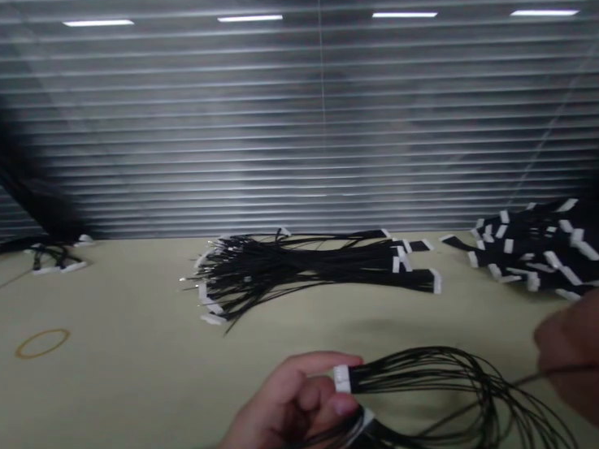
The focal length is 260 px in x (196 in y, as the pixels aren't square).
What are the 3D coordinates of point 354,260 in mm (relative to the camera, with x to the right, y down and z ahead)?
(84, 73, 380)

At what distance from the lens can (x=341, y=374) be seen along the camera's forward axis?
0.459 feet

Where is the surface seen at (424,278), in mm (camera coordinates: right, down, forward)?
(175, 100, 339)

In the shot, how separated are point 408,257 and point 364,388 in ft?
0.989

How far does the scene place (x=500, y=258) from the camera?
35.0 centimetres

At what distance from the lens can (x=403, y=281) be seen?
0.337 metres

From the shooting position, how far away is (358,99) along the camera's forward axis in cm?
59.2

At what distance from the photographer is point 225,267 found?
398 millimetres

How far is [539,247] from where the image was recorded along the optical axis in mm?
339

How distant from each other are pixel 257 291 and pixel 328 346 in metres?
0.134

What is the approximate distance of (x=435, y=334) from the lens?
0.828 ft

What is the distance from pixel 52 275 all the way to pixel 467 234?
69.6 centimetres

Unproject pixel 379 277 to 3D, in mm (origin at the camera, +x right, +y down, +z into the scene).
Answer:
(114, 100, 348)

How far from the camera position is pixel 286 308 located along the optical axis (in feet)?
1.017

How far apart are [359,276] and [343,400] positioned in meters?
0.235

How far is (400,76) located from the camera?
0.575m
